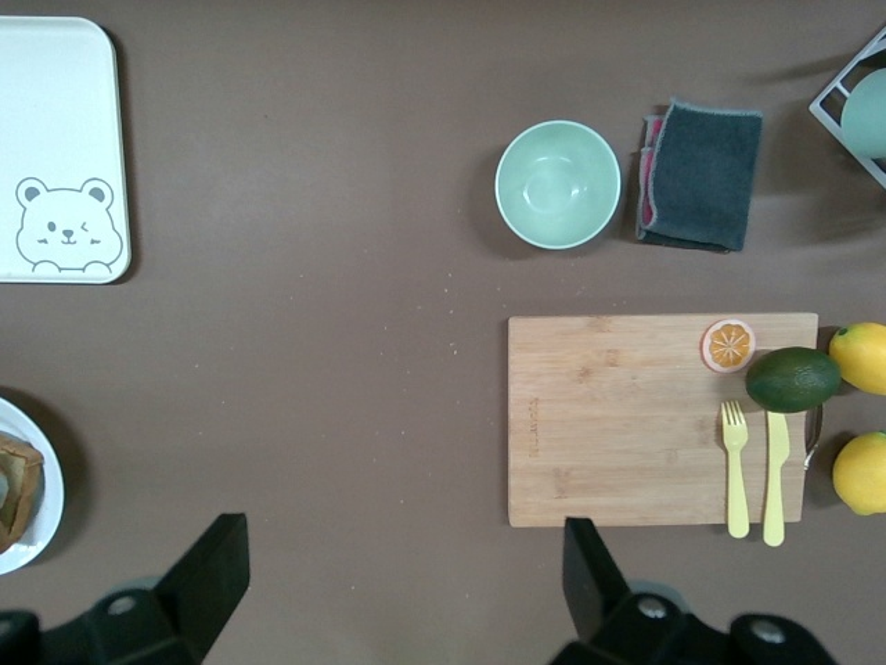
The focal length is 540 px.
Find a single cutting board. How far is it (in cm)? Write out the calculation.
Position in the image: (623, 416)
Edge pixels: (661, 314), (664, 524)
Size in the image = sqrt((664 - 661)^2 + (524 - 314)^2) = 210 px
True size ≈ 23.7 cm
Depth = focal length * true size / size in the image = 540 * 23.7 / 210 = 60.9 cm
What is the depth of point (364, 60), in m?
0.548
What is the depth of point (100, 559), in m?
0.637
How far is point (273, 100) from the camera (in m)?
0.555
